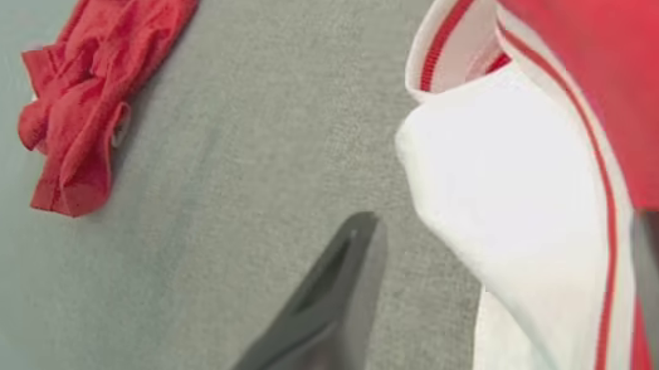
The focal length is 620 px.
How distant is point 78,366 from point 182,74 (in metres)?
0.174

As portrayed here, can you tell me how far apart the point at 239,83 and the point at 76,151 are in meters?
0.117

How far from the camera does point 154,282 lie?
1.110ft

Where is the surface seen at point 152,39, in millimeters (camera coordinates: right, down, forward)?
(-103, -88, 410)

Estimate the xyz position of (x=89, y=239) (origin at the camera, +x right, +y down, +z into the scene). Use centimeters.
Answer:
(-13.9, 3.3, 41.6)

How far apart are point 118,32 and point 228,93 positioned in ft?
0.386

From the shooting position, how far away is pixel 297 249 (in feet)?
0.826

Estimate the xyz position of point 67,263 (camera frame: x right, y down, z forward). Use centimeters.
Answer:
(-15.8, 4.9, 43.3)

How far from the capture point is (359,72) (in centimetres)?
26.1

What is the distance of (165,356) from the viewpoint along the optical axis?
1.025 feet

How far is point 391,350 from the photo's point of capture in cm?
19.9

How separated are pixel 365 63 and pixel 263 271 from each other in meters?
0.094

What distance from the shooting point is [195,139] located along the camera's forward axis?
0.350m

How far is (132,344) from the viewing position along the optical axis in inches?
13.46

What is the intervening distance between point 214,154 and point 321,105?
80mm

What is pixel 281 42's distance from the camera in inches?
12.56

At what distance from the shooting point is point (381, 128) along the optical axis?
23.6cm
